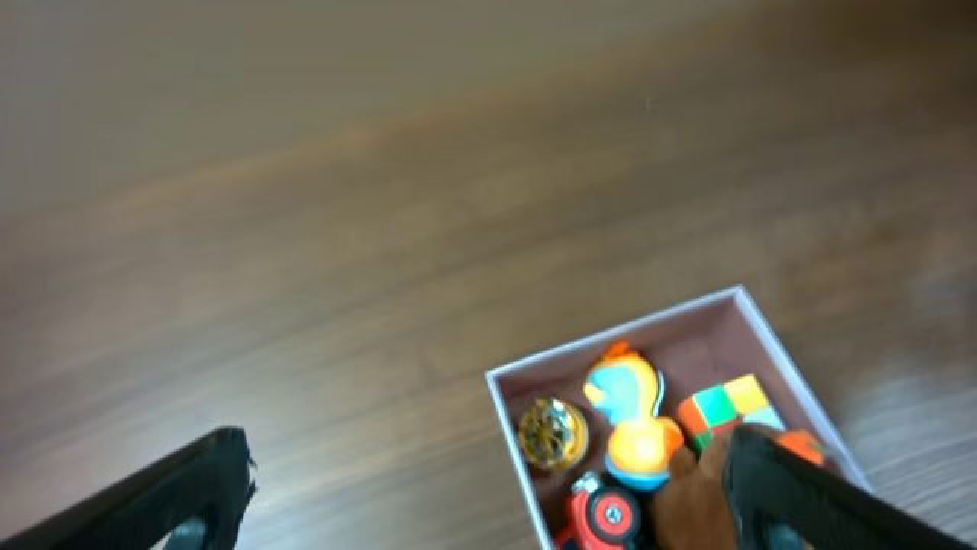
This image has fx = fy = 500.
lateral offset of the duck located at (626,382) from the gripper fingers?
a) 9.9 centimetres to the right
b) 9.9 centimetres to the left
a) 9.9 centimetres to the right
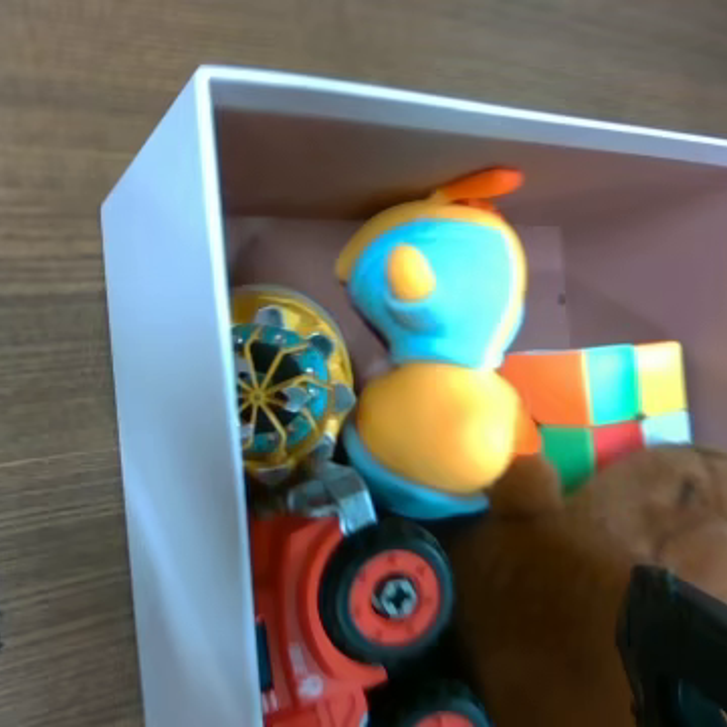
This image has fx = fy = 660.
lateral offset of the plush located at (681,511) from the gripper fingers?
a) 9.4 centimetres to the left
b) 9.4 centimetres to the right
b) 9.4 centimetres to the right
